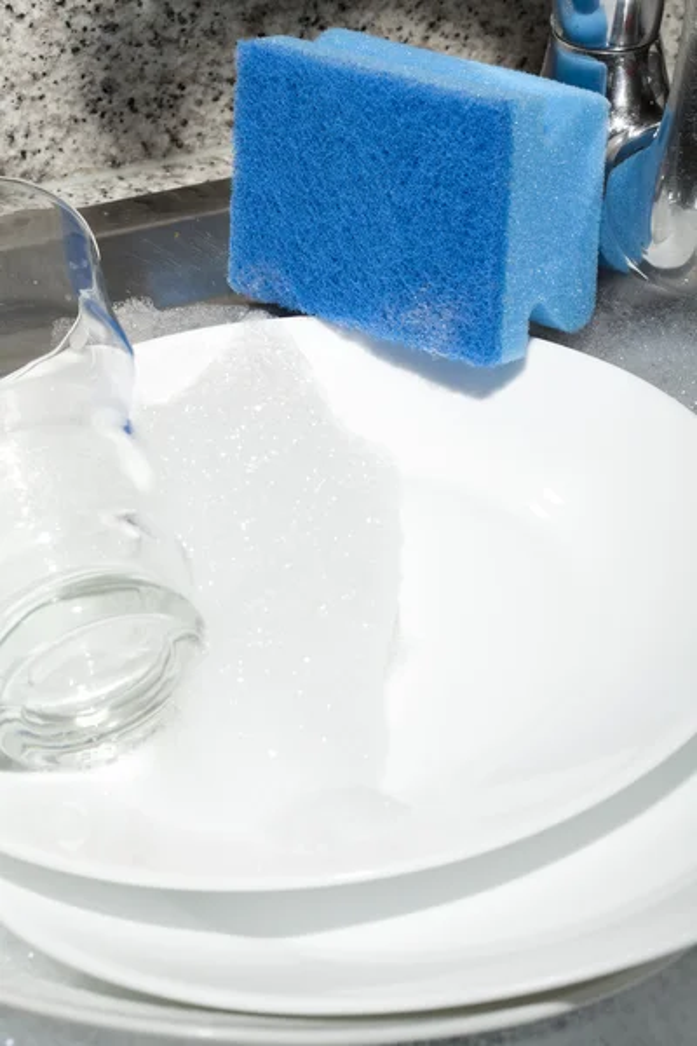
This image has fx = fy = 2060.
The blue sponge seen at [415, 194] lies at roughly 53.3 centimetres from the camera.
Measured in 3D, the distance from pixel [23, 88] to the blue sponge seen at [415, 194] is 16.5 centimetres.
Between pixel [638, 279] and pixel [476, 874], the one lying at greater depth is pixel [638, 279].
